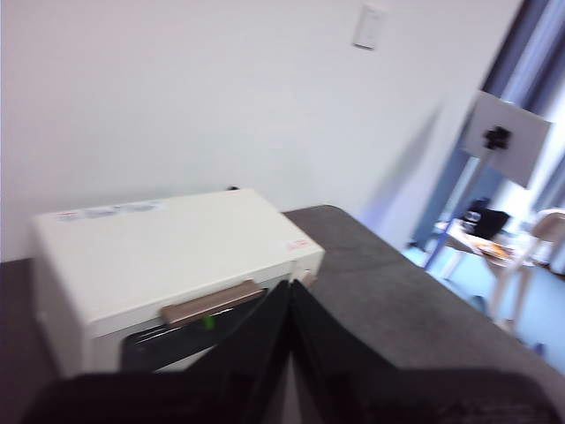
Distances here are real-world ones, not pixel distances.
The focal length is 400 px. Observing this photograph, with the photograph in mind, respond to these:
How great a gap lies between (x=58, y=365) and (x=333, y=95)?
812mm

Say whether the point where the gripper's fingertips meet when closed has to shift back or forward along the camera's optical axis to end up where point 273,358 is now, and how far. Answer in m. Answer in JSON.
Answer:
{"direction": "back", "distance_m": 0.033}

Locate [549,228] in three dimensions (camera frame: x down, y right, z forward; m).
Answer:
(0.069, 1.141, 1.766)

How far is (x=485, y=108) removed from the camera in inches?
51.91

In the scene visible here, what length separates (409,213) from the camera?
1.714 metres

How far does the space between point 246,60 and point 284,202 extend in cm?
43.8

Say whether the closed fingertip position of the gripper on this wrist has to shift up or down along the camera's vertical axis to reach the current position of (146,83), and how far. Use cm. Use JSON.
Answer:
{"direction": "up", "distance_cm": 25.5}

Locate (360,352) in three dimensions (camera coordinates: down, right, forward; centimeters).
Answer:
(2.9, 1.5, 8.5)

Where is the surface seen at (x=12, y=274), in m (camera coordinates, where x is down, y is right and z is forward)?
(0.108, -0.483, 0.704)

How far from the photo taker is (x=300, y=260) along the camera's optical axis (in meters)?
0.614

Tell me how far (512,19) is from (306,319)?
1660 mm

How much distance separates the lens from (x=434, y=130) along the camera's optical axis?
1.469 metres

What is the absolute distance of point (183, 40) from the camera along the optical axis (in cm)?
70.0

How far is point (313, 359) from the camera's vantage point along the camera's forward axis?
3.26 inches

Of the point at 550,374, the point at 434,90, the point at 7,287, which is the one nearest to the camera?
the point at 7,287

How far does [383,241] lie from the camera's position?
1151 mm

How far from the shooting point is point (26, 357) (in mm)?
577

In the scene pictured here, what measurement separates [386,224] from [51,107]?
1280 millimetres

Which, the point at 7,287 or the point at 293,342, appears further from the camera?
the point at 7,287

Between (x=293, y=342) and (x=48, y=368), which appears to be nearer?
(x=293, y=342)

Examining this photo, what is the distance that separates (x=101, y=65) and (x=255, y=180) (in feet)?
1.489

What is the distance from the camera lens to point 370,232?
3.873 ft

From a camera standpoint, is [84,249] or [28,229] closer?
[84,249]

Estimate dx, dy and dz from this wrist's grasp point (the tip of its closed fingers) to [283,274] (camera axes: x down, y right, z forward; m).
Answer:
(0.064, -0.009, 0.482)

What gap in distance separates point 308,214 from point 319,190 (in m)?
0.086

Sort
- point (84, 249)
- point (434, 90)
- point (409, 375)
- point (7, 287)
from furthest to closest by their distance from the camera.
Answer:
point (434, 90) > point (7, 287) > point (84, 249) > point (409, 375)

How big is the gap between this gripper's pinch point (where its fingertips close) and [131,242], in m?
0.459
